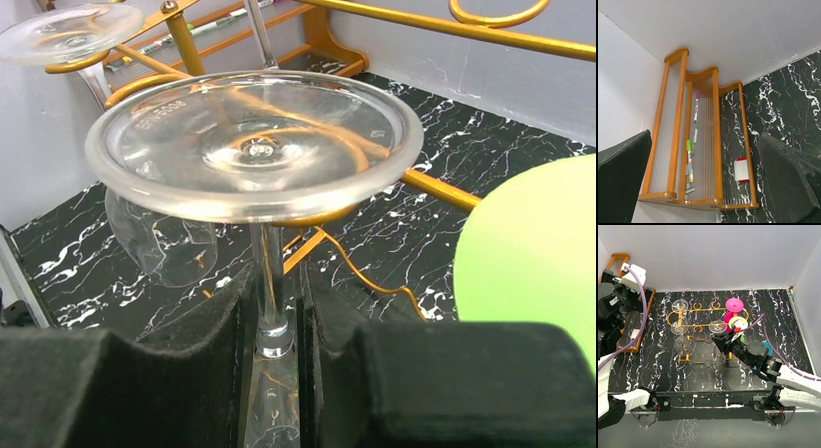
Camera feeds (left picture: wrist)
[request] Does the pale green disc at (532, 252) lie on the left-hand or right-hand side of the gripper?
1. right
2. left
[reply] 1
